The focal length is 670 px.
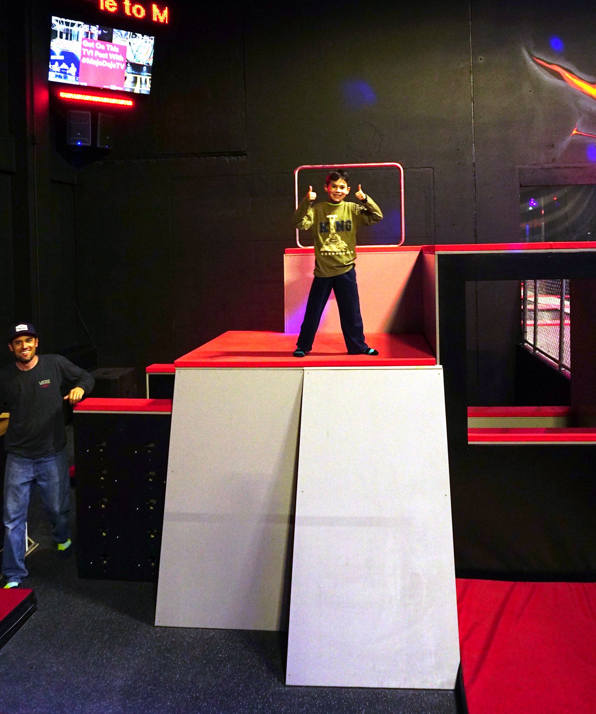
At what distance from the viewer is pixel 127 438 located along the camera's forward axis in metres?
3.92

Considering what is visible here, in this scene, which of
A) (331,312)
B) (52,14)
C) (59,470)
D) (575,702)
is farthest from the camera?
(52,14)

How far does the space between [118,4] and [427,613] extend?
6995 millimetres

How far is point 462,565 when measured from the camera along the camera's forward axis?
3.82 meters

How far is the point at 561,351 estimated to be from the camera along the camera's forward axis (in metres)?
5.84

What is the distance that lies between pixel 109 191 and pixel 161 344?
195 centimetres

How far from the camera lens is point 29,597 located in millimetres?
3611

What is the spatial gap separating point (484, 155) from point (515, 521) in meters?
5.13

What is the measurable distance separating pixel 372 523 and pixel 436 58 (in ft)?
20.2

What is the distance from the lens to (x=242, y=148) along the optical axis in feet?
25.8

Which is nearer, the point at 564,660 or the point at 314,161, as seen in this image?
the point at 564,660

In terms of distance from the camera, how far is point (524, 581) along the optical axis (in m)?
3.76

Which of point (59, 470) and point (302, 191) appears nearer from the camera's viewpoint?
point (59, 470)

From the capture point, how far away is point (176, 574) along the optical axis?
354 centimetres

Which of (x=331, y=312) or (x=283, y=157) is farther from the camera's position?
(x=283, y=157)

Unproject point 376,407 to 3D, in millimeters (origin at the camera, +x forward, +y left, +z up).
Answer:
(3557, -413, -266)

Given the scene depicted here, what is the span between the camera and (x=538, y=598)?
11.6ft

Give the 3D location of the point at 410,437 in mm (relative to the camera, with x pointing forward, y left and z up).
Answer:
(3467, -579, -413)

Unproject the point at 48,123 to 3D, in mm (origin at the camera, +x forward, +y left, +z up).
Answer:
(7480, 2782, 2605)

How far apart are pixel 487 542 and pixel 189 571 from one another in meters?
1.67

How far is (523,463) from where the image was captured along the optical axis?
149 inches

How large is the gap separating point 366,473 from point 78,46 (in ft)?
20.3

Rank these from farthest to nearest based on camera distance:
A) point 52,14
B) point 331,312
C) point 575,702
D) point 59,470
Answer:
point 52,14 → point 331,312 → point 59,470 → point 575,702
